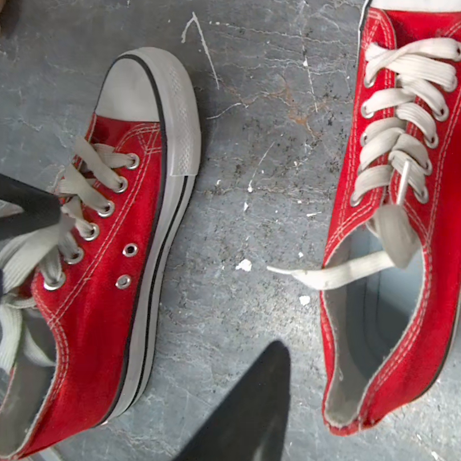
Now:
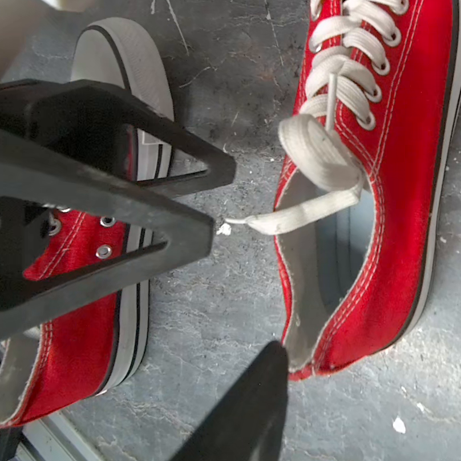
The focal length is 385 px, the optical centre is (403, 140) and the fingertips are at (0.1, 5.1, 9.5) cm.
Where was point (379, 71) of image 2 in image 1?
[430, 145]
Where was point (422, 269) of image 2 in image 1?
[452, 327]
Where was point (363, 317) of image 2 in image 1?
[404, 375]
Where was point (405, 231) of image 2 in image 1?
[443, 294]
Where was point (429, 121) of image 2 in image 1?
out of view
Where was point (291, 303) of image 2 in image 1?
[334, 357]
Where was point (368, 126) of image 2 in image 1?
[422, 199]
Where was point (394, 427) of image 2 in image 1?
out of view
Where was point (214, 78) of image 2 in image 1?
[244, 114]
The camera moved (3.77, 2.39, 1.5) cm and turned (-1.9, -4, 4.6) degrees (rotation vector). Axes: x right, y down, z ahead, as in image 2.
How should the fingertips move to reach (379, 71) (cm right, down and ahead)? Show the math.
Same point in image 1: (430, 145)
Lens distortion: small
Without the rotation = (430, 145) rotated by (1.9, 4, -4.6) degrees = (457, 129)
Disparity in x = 457 - 379 = 78 px
Pixels from centre = 457 - 403 = 54 px
Depth = (focal length * move right - pixels from centre * move ahead) / disparity = (385 * 3.77 - 54 * 1.5) / 78 = (1451.45 - 81) / 78 = 1370.45 / 78 = 17.6 cm
Right of the camera: about -1.1 cm
Down from the camera: about -2.9 cm
From the fingertips = (right, down, depth) - fingertips = (-1.1, -2.9, 17.6) - (0.1, 5.1, 9.5) = (-1.2, -8.0, 8.1) cm
Is that point where the fingertips would close? no
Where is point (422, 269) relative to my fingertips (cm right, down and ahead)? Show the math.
Same point in image 1: (452, 327)
Lens distortion: small
Without the rotation = (452, 327) rotated by (1.9, 4, -4.6) degrees = (493, 308)
Disparity in x = 493 - 422 = 71 px
Pixels from centre = 493 - 403 = 90 px
Depth = (focal length * move right - pixels from centre * move ahead) / disparity = (385 * 3.77 - 90 * 1.5) / 71 = (1451.45 - 135) / 71 = 1316.45 / 71 = 18.5 cm
Right of the camera: about 0.9 cm
Down from the camera: about 5.8 cm
From the fingertips = (right, down, depth) - fingertips = (0.9, 5.8, 18.5) - (0.1, 5.1, 9.5) = (0.8, 0.7, 9.0) cm
Is that point where the fingertips would close? no
